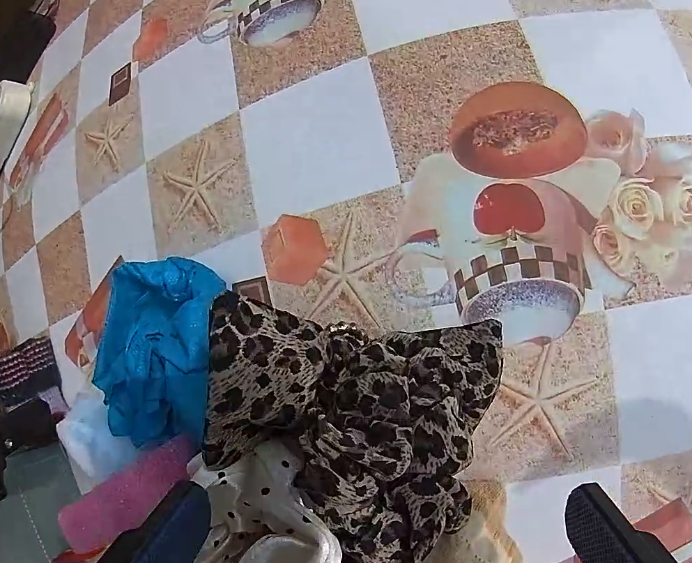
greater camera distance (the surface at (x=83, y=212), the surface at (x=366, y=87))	surface at (x=83, y=212)
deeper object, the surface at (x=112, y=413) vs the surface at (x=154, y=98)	surface at (x=154, y=98)
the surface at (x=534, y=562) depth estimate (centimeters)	14.7
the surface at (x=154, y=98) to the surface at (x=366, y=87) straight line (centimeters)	12.9
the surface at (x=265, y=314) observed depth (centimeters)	12.6
